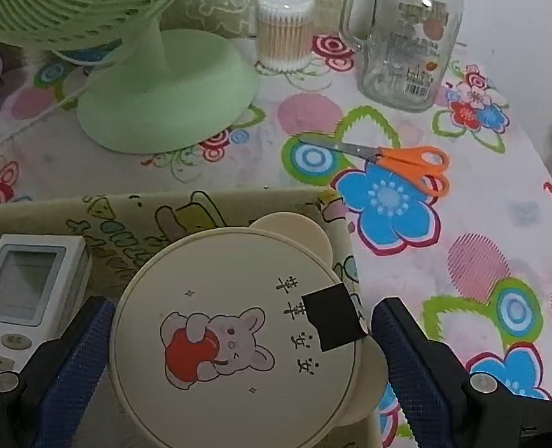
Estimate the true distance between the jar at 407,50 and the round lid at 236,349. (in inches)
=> 11.0 in
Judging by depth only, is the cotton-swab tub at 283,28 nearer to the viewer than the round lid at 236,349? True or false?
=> false
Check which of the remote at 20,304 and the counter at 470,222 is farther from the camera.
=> the counter
